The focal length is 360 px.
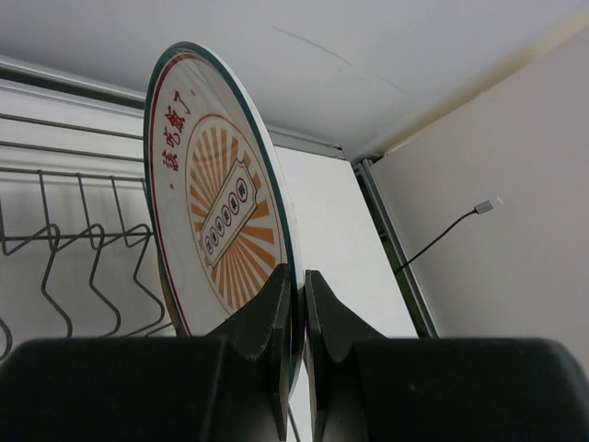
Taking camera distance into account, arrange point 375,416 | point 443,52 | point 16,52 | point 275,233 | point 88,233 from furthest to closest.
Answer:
point 443,52 > point 16,52 > point 88,233 > point 275,233 > point 375,416

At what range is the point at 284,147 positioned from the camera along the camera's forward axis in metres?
0.64

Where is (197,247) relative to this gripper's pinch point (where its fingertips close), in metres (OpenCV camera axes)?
(-0.066, -0.007, 0.091)

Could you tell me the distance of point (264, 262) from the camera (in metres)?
0.17

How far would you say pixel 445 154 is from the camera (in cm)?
86.0

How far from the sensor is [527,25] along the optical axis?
65.3 centimetres

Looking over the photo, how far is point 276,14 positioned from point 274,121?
233mm

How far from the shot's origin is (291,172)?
0.61m

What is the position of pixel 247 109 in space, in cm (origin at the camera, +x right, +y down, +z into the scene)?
(-2.0, -4.3, 13.4)

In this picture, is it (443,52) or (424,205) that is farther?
(424,205)

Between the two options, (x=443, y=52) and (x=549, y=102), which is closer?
(x=443, y=52)

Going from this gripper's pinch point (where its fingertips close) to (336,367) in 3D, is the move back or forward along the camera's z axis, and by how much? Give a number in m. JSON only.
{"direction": "back", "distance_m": 0.099}

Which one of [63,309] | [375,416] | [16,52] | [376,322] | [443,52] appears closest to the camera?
[375,416]

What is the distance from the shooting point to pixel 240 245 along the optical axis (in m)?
0.19

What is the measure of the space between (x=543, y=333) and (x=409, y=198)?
1.349 feet

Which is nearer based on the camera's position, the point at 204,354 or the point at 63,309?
the point at 204,354

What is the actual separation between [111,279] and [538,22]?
0.81 meters

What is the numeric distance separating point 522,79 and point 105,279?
0.84m

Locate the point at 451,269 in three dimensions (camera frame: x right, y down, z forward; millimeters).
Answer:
(355, 104, 854)

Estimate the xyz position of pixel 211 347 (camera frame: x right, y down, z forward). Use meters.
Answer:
(-0.010, 0.013, 0.038)

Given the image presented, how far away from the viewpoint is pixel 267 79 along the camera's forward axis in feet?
1.82

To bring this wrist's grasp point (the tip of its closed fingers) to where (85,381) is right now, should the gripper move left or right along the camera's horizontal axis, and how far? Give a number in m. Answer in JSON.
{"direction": "left", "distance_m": 0.016}

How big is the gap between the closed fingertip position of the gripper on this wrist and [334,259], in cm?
44.9

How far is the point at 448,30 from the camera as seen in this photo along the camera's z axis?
1.955 feet

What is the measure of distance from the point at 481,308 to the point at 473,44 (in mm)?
545

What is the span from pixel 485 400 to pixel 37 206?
1.243ft

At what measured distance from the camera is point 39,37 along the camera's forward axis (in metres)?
0.37
